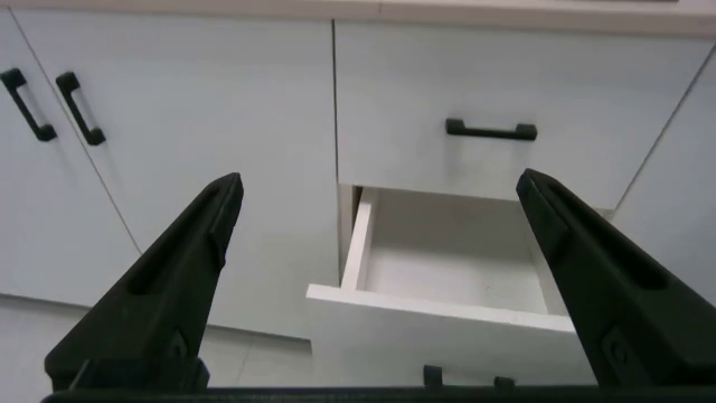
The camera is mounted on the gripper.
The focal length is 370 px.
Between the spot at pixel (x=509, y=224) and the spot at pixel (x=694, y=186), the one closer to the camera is the spot at pixel (x=694, y=186).
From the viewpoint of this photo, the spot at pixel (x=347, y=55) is 399 millimetres away.
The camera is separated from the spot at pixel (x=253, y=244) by 613 millimetres.
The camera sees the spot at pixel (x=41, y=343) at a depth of 861 millimetres.
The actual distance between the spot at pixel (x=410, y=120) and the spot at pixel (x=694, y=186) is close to 363 millimetres.
